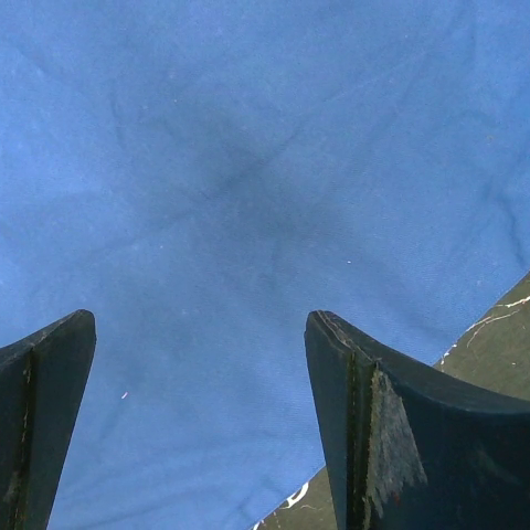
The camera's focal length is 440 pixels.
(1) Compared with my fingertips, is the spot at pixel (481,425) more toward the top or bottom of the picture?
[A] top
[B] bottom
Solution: B
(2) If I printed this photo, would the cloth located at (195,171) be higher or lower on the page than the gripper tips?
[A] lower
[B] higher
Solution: B
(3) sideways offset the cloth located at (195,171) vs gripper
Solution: 0.4 cm left
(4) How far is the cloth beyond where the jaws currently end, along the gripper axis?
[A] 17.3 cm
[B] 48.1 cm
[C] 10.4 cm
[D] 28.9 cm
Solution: C
